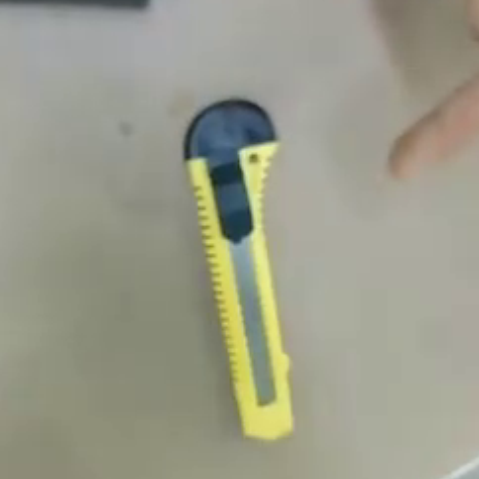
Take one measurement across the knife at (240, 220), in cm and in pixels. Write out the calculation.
Actual span: about 14.6 cm
Edge pixels: (224, 102), (272, 439)
Span in the image = sqrt((272 - 224)^2 + (439 - 102)^2) = 340 px
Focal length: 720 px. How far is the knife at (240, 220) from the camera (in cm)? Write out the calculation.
Depth = focal length * actual span / span in the image = 720 * 14.6 / 340 = 30.9 cm
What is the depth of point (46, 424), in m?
0.30
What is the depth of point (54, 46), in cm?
26.0
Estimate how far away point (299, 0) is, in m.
0.27
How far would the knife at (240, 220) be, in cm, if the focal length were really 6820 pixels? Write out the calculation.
Depth = focal length * actual span / span in the image = 6820 * 14.6 / 340 = 292.9 cm
